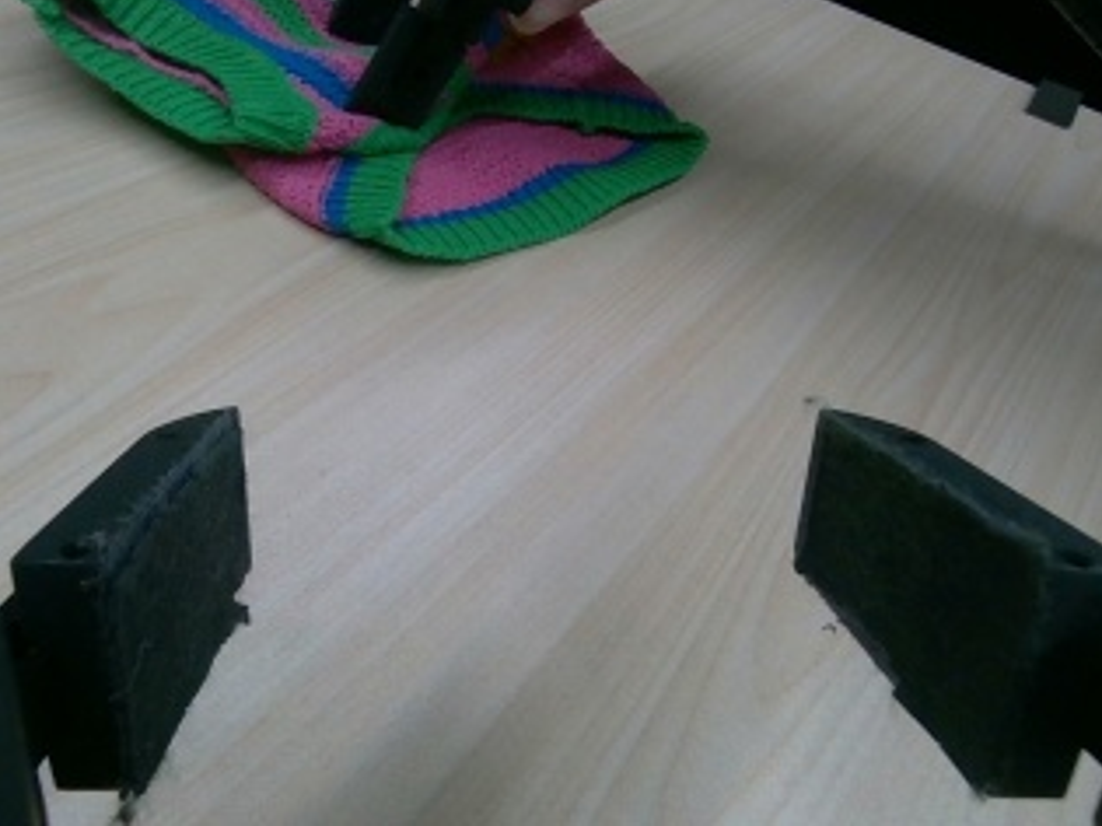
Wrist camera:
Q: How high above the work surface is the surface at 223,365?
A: 0.0 centimeters
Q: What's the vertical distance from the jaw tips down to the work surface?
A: 5.8 centimeters
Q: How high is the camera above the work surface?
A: 14.8 centimeters
